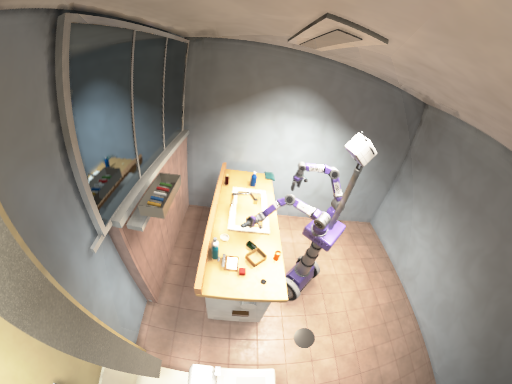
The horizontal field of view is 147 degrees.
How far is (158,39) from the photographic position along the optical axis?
1.200 m

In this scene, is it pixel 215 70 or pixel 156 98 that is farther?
pixel 215 70

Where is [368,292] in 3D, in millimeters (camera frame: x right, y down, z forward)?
(1666, 1488, 2372)

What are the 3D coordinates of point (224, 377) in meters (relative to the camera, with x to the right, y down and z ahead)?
(-0.252, 1.486, 1.096)

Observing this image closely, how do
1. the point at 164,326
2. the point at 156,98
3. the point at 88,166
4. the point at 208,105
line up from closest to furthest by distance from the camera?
1. the point at 88,166
2. the point at 156,98
3. the point at 164,326
4. the point at 208,105

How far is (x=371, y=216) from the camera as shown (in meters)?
3.667

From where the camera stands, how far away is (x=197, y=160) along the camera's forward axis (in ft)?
9.495

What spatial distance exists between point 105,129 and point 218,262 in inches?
50.56

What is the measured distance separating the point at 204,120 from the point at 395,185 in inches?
136.23

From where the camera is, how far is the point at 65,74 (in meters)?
0.471

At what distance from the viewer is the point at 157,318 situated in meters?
1.725

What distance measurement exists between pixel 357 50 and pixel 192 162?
8.458ft

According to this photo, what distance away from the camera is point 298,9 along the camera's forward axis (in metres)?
0.652

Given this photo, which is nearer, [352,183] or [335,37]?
[335,37]

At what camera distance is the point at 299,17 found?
77.2 centimetres

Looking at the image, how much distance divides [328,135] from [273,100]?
3.105 ft

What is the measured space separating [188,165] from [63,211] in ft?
7.530

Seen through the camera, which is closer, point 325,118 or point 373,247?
point 325,118

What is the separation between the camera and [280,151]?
2.840 meters

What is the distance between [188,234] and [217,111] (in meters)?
1.816

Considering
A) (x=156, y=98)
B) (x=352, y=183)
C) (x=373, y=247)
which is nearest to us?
(x=352, y=183)

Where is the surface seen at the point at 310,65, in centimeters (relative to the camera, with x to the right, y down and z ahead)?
(69.2, -160.6, 212.0)

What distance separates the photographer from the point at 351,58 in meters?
1.541
